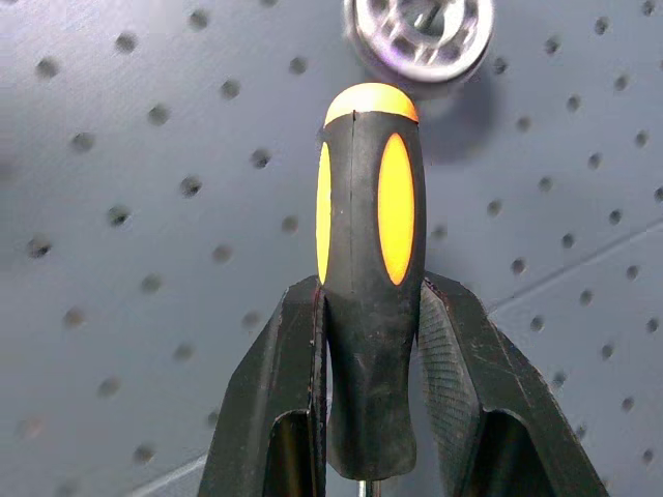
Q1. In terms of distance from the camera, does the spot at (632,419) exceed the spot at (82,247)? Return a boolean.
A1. True

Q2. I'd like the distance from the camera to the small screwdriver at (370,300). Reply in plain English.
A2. Close to 3.2 inches.

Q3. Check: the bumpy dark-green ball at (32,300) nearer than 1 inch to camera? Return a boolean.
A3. I can't see the bumpy dark-green ball here.

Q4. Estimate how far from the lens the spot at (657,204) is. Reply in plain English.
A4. Its depth is about 6.8 inches.

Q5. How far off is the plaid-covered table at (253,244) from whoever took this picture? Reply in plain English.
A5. There isn't a plaid-covered table in this view.

